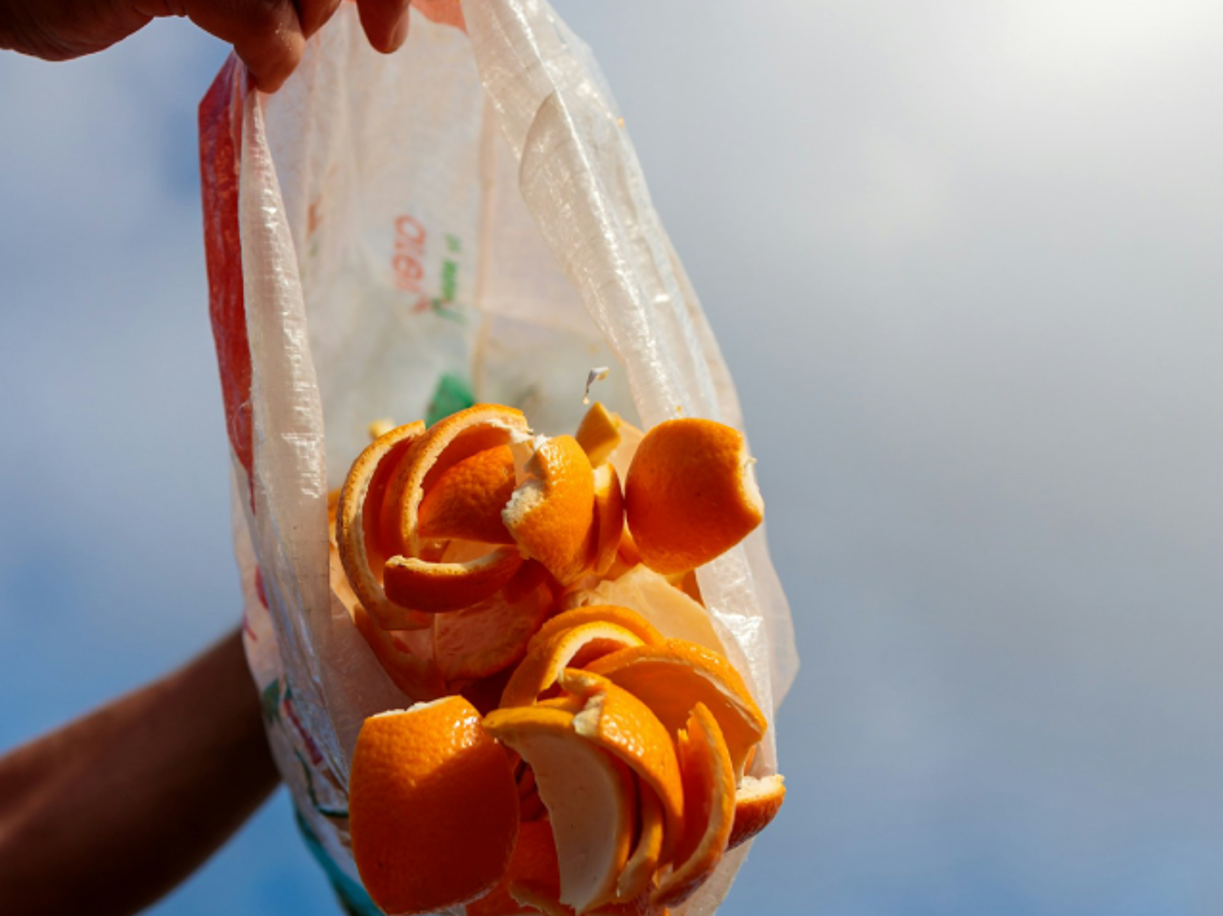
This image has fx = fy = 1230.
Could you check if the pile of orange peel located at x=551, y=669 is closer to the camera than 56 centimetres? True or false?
true
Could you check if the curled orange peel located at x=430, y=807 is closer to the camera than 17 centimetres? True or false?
false
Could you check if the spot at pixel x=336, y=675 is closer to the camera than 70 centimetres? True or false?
true
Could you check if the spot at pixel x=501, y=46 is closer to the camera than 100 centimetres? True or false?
true
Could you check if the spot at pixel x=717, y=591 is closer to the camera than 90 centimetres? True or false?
true
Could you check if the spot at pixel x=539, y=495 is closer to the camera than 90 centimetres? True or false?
true
